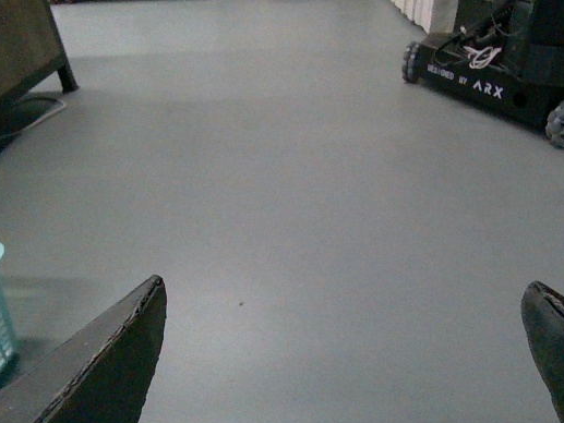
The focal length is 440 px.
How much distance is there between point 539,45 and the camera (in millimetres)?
1030

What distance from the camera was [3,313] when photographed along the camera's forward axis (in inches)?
26.91

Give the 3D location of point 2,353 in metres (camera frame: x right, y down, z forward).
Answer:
(-0.430, 0.219, 0.698)

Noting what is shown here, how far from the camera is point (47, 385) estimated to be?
0.07m

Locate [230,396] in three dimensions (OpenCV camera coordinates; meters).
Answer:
(-0.075, 0.274, 0.657)

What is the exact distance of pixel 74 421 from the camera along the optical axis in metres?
0.07

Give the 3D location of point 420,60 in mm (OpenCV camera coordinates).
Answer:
(510, -558, 1551)

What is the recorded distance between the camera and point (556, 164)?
3.736 feet

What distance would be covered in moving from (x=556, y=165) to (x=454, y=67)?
0.49m

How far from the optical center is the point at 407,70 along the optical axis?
1618mm

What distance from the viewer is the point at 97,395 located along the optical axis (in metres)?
0.07

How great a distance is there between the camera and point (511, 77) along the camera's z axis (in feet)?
4.00

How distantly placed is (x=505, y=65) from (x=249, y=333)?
3.403 ft

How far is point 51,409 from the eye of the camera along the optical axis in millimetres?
65
